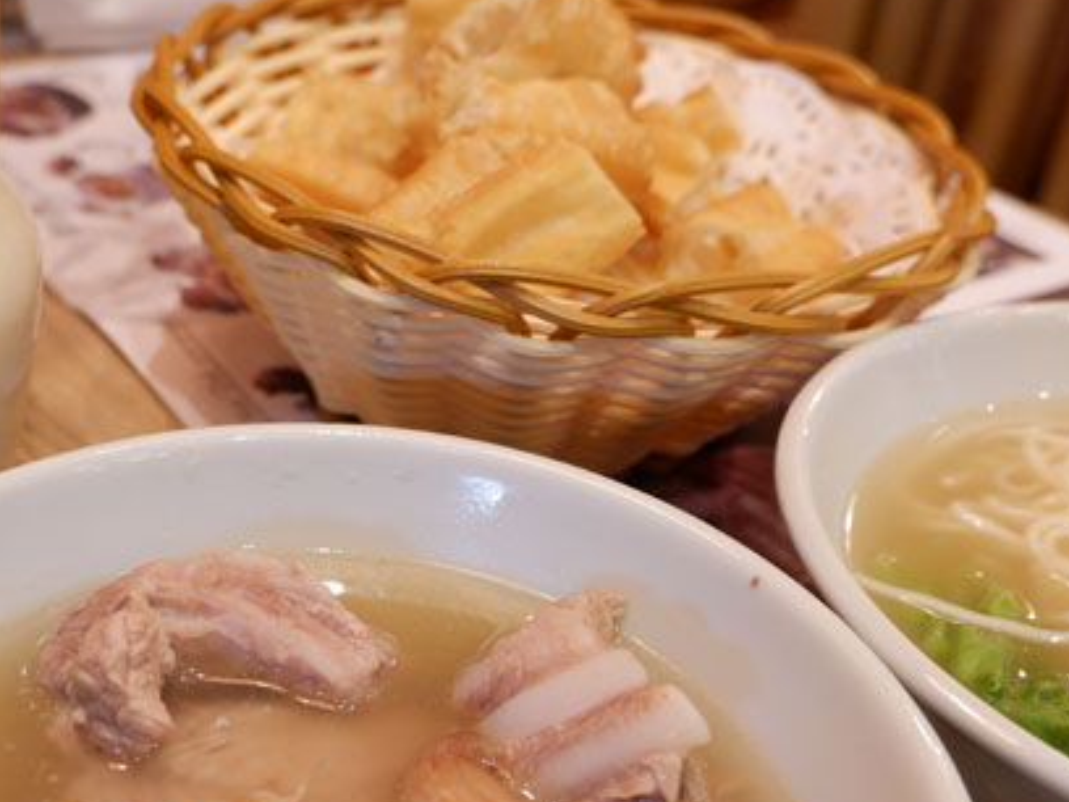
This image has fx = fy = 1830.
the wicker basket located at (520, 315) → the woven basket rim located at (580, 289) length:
1.2 centimetres
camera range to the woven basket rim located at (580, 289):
33.8 centimetres
